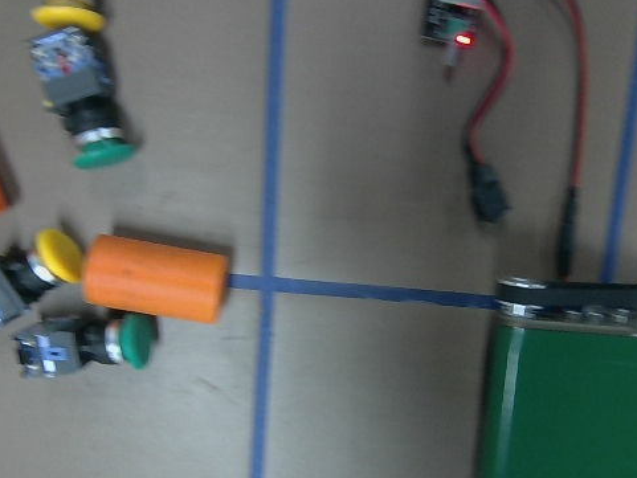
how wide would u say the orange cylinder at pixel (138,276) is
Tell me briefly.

For the orange cylinder at pixel (138,276), the width is 43mm.

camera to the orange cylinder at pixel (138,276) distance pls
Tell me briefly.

Looking through the camera, the orange cylinder at pixel (138,276) is about 378mm away.

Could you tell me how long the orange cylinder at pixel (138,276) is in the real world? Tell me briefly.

Measured along its longest side, the orange cylinder at pixel (138,276) is about 85mm.

